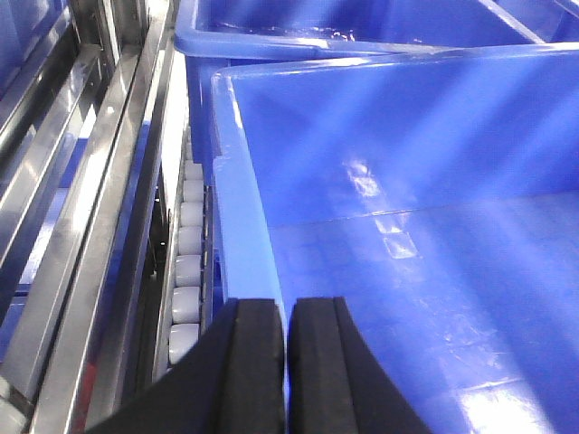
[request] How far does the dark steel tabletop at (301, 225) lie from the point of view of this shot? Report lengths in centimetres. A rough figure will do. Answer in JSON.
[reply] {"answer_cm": null}
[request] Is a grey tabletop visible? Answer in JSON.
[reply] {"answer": false}
[request] Depth to the blue bin at (406, 271), please. Report lengths in centimetres. A rough figure will do. Answer in JSON.
[reply] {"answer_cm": 40}
[request] How far is the point at (54, 190) away from the steel rails at (80, 225)? Report lengths in centimetres. A rough figure will do. Answer in JSON.
[reply] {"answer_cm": 7}
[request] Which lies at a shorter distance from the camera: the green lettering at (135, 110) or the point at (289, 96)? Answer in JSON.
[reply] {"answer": null}
